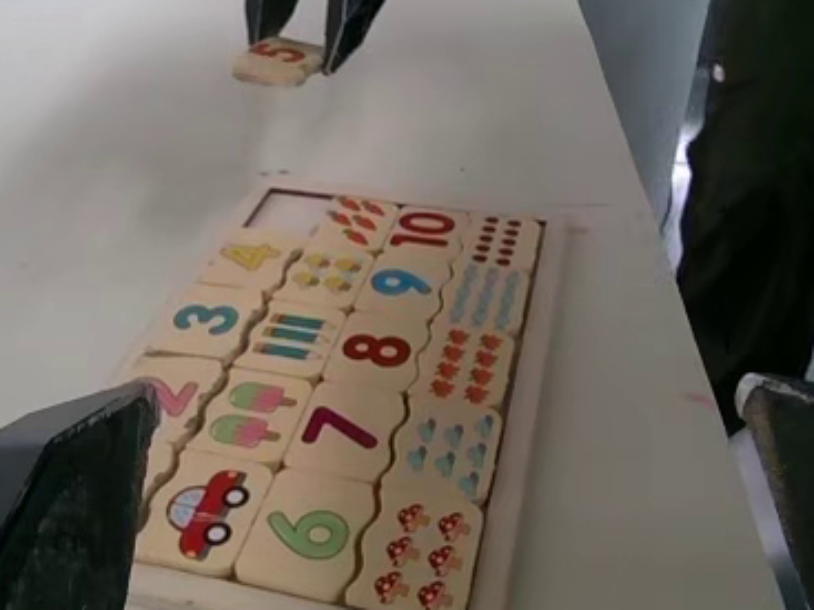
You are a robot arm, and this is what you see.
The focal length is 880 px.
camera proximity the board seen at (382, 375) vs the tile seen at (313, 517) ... the tile
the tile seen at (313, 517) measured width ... 3 cm
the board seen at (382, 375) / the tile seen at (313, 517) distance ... 6 cm
